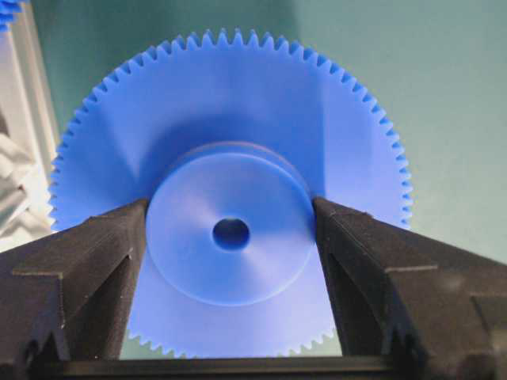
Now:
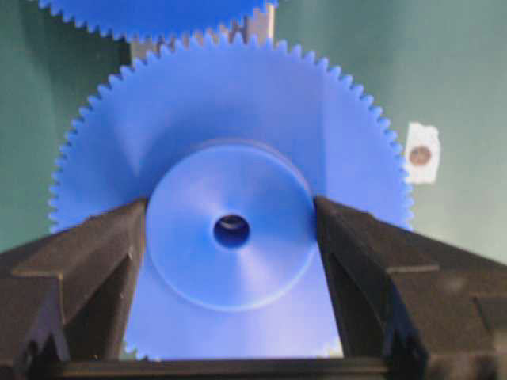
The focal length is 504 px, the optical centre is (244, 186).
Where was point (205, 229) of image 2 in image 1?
moved
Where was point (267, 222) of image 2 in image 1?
moved
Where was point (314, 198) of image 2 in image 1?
moved
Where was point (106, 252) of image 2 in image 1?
on the gripper
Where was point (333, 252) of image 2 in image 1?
on the gripper
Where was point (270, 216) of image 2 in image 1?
moved
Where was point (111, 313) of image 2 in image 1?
on the gripper
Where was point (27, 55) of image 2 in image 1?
out of view
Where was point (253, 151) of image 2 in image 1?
moved
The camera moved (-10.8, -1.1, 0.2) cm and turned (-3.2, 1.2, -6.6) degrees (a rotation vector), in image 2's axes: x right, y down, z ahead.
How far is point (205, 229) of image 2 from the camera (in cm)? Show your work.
In image 1: it moved, so can't triangulate
Estimated depth ≈ 16.1 cm
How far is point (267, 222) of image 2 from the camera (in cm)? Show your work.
In image 1: it moved, so can't triangulate
Estimated depth ≈ 16.0 cm
